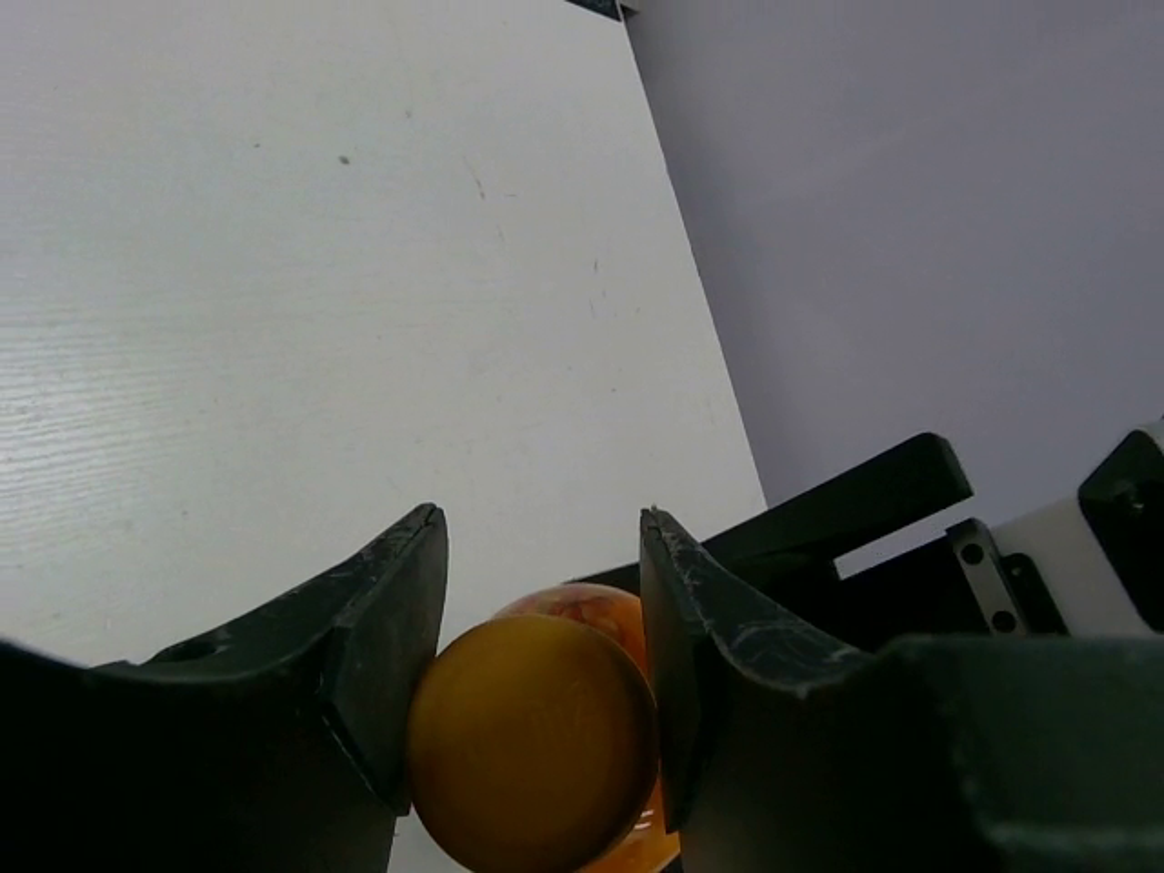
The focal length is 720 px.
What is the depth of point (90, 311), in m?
0.326
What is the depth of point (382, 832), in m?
0.102
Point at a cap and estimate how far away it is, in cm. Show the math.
Location: (531, 737)
Endpoints: (408, 742), (655, 742)
Apparent size = 655 - 408 = 247 px
Real size ≈ 3.7 cm
Depth = focal length × real size / apparent size = 720 × 3.7 / 247 = 10.8 cm
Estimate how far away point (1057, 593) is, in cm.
19.4
